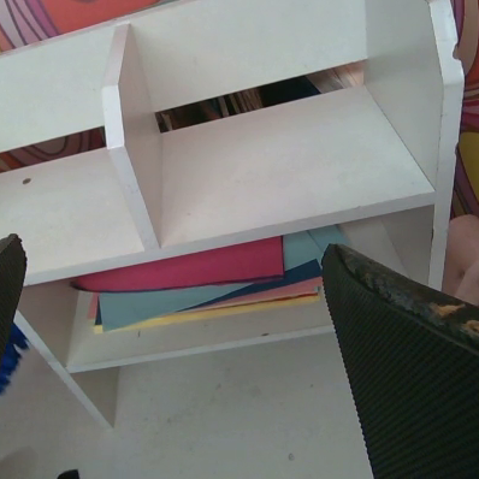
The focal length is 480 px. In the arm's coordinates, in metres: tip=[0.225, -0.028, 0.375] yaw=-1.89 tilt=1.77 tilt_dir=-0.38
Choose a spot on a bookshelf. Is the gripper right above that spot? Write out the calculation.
Bookshelf: at (356, 159)
Going straight down, the gripper lands at: (250, 437)
Gap right in the picture ≈ 0.099 m
Gap up in the picture ≈ 0.180 m
Picture right, in the arm's axes = (cos(yaw), sin(yaw)) = (cos(-1.89), sin(-1.89)) = (-0.314, -0.949)
Picture up, in the arm's axes = (-sin(yaw), cos(yaw)) = (0.949, -0.314)
Move = gap right · picture right + gap up · picture up = 0.099 · (-0.314, -0.949) + 0.180 · (0.949, -0.314) = (0.140, -0.150) m
Target = tip + move = (0.225, -0.028) + (0.140, -0.150) = (0.365, -0.178) m
Length of the move = √(0.140² + (-0.150)²) = 0.205 m
Lined up (within 0.02 m)? 0.205 ≥ 0.02, so no
